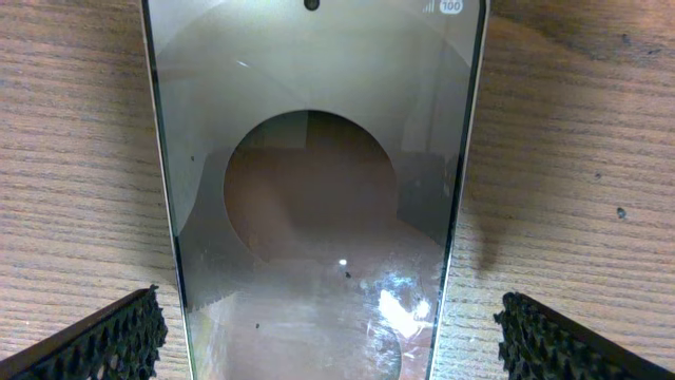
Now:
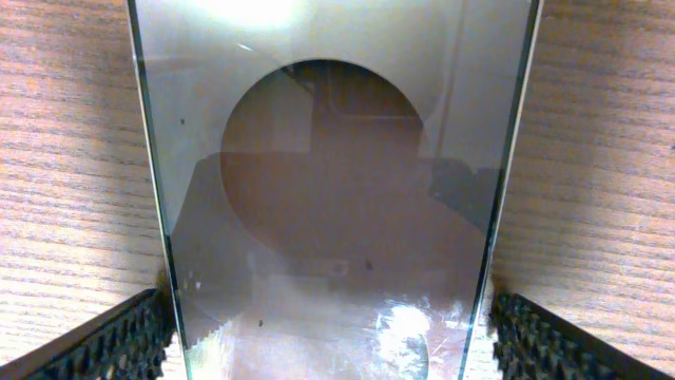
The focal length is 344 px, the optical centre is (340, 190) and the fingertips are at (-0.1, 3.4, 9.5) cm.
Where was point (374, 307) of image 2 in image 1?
[354, 310]
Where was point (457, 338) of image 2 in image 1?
[424, 335]
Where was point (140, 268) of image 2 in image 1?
[152, 263]
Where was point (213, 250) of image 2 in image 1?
[217, 248]
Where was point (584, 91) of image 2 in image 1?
[523, 130]
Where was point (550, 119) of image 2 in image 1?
[497, 153]
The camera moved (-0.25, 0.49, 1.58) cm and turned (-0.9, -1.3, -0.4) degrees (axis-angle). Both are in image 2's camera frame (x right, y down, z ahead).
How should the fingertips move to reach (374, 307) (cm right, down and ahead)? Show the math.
Same point in image 1: (354, 310)
Lens distortion: small
Without the rotation = (354, 310) rotated by (0.9, 1.3, 0.4) degrees = (361, 304)
Shift in x = 361 - 374 = -13 px
Pixels from centre = 361 - 340 = 21 px
Depth = (focal length · move right - pixels from centre · move ahead) / shift = (344 · (-0.25) - 21 · 1.58) / (-13) = (-86 - 33.18) / (-13) = -119.18 / (-13) = 9.2 cm
Right of the camera = (x - centre x) · depth / focal length = (374 - 340) · 9.2 / 344 = 0.9 cm
Down from the camera = (y - centre y) · depth / focal length = (307 - 190) · 9.2 / 344 = 3.1 cm
Offset = (right, down, depth) - fingertips = (0.9, 3.1, 9.2) - (-0.1, 3.4, 9.5) = (1.0, -0.3, -0.3) cm
Between the fingers? yes
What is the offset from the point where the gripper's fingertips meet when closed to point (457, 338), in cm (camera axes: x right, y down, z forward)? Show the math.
Same point in image 1: (424, 335)
Lens distortion: small
Without the rotation = (424, 335) rotated by (0.9, 1.3, 0.4) degrees = (431, 330)
Shift in x = 431 - 457 = -26 px
Pixels from centre = 431 - 340 = 91 px
Depth = (focal length · move right - pixels from centre · move ahead) / shift = (344 · (-0.25) - 91 · 1.58) / (-26) = (-86 - 143.78) / (-26) = -229.78 / (-26) = 8.8 cm
Right of the camera = (x - centre x) · depth / focal length = (457 - 340) · 8.8 / 344 = 3.0 cm
Down from the camera = (y - centre y) · depth / focal length = (338 - 190) · 8.8 / 344 = 3.8 cm
Offset = (right, down, depth) - fingertips = (3.0, 3.8, 8.8) - (-0.1, 3.4, 9.5) = (3.1, 0.4, -0.7) cm
Between the fingers? maybe
